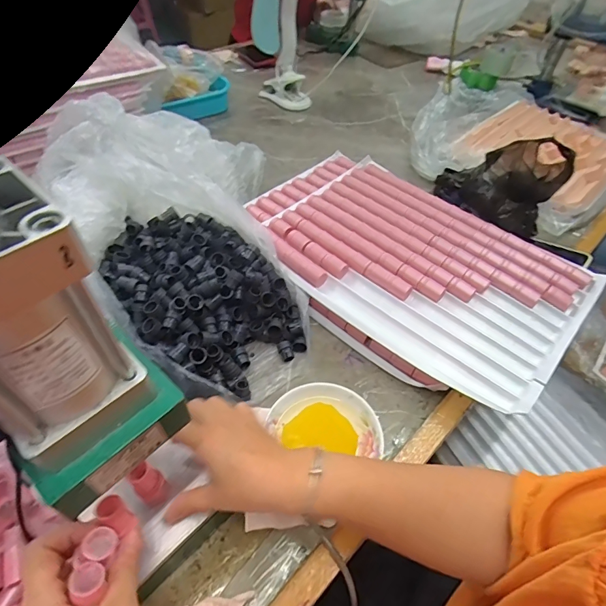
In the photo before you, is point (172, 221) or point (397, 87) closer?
point (172, 221)

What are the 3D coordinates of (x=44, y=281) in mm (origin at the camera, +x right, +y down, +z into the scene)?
(-107, -9, 168)

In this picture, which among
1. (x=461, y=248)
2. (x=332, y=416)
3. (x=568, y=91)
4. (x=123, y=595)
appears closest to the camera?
(x=123, y=595)

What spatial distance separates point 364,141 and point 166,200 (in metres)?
0.572

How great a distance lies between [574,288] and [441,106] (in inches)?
25.46

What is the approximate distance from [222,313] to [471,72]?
103.2cm

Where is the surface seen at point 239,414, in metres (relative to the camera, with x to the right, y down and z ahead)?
(-0.061, 0.109, 0.395)

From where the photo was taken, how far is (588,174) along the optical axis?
31.63 inches

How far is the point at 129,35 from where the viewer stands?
2.467 feet

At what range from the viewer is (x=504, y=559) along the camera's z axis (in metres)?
0.313

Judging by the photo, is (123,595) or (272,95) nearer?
(123,595)

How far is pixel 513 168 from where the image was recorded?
0.678 meters

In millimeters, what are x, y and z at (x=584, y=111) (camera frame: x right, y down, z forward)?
(762, -518, 1070)

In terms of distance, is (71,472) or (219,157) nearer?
(71,472)

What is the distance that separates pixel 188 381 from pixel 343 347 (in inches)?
8.44

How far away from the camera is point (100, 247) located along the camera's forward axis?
0.568 m

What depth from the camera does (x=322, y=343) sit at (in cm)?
57.6

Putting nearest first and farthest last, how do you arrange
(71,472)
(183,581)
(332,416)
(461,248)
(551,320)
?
1. (71,472)
2. (183,581)
3. (332,416)
4. (551,320)
5. (461,248)

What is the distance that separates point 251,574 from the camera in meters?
0.397

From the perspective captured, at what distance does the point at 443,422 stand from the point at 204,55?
3.422 feet

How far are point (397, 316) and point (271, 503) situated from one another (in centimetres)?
29.0

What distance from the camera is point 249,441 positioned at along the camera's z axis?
35.6 centimetres

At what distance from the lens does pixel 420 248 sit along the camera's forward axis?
60.5cm
